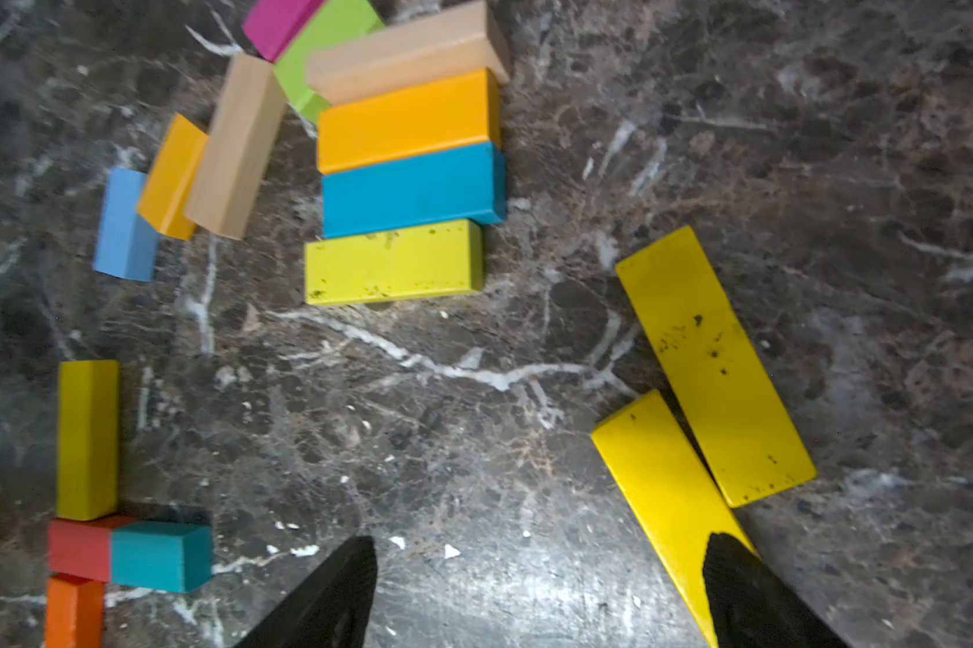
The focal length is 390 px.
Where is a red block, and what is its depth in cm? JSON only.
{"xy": [79, 542], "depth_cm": 23.6}
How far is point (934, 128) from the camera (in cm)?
13.4
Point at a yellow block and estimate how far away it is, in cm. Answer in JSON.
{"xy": [743, 428], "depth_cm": 13.5}
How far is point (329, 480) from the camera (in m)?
0.202
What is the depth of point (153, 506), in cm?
24.0
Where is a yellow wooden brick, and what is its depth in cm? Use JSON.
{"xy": [676, 503], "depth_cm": 14.1}
